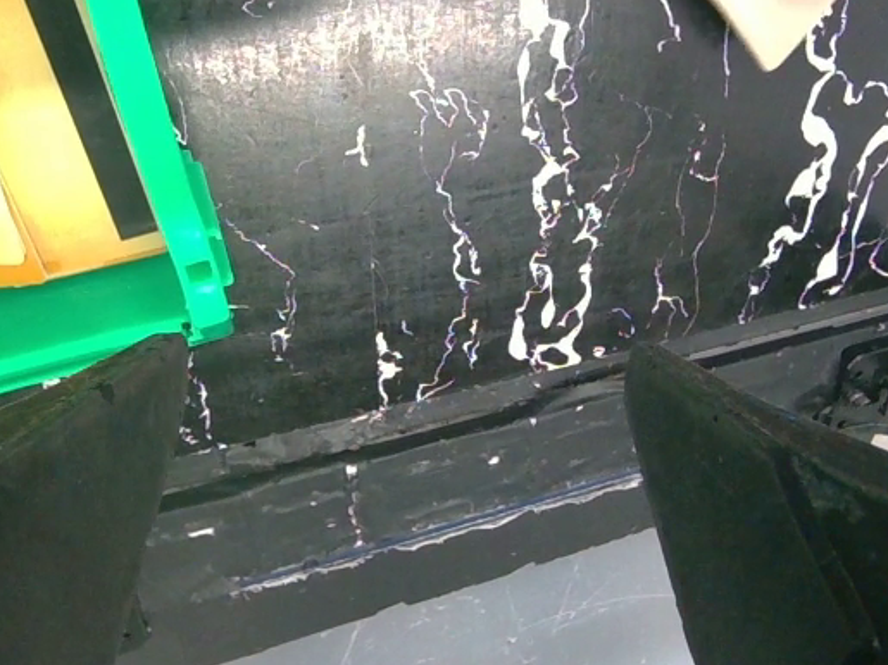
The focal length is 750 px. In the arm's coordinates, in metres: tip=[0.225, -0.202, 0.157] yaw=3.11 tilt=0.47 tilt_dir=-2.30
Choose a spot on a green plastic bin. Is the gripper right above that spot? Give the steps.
Green plastic bin: at (137, 104)
Spot straight below the gripper: (284, 127)
Gap right in the image: about -0.044 m
Gap up in the image: about 0.037 m
Image right, in the arm's axes = (cos(yaw), sin(yaw)) = (cos(3.11), sin(3.11)) = (-1.000, 0.032)
Image up, in the arm's axes = (-sin(yaw), cos(yaw)) = (-0.032, -1.000)
Move = gap right * image right + gap up * image up = -0.044 * (-1.000, 0.032) + 0.037 * (-0.032, -1.000) = (0.043, -0.038) m
New position = tip + move = (0.225, -0.202) + (0.043, -0.038) = (0.268, -0.240) m
Length of the move = sqrt(0.043^2 + (-0.038)^2) = 0.057 m
Lined up (within 0.02 m)? 0.057 >= 0.02, so no
